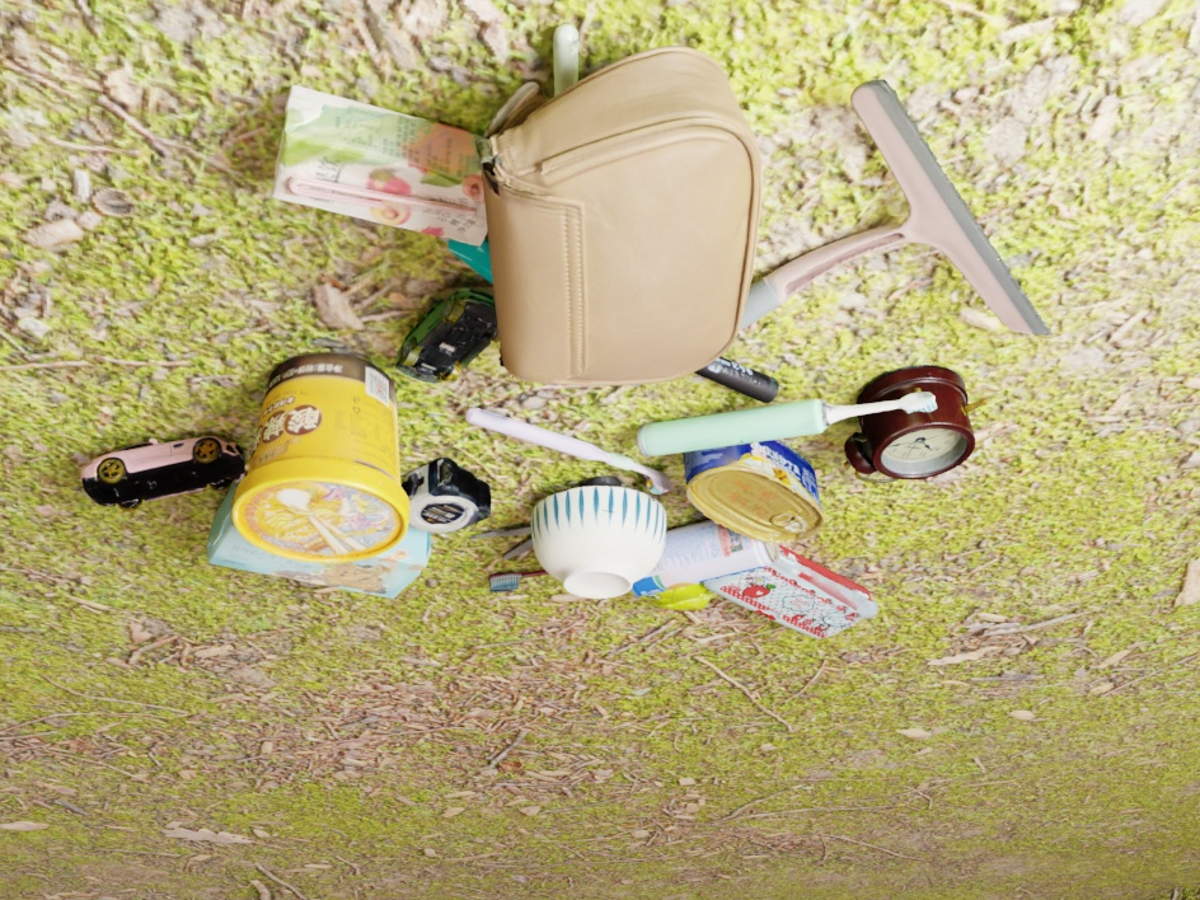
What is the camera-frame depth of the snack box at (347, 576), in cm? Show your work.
Opposite edges: (212, 521), (422, 571)
Actual span across the line of sight ≈ 18.4 cm
Span in pixels = sqrt((422 - 212)^2 + (571 - 521)^2) = 216 px
Focal length ≈ 1170 px
Depth = focal length * actual span / span in pixels = 1170 * 18.4 / 216 = 99.7 cm
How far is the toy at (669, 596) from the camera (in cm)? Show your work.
Opposite edges: (634, 593), (713, 595)
Actual span across the line of sight ≈ 7.7 cm
Span in pixels = sqrt((713 - 634)^2 + (595 - 593)^2) = 79 px
Depth = focal length * actual span / span in pixels = 1170 * 7.7 / 79 = 114.0 cm
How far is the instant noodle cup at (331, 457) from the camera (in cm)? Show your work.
Opposite edges: (320, 353), (320, 561)
Actual span across the line of sight ≈ 14.7 cm
Span in pixels = 561 - 353 = 208 px
Depth = focal length * actual span / span in pixels = 1170 * 14.7 / 208 = 82.7 cm
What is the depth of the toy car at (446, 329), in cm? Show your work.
Opposite edges: (408, 376), (490, 294)
Actual span across the line of sight ≈ 7.7 cm
Span in pixels = sqrt((490 - 408)^2 + (376 - 294)^2) = 116 px
Depth = focal length * actual span / span in pixels = 1170 * 7.7 / 116 = 77.7 cm
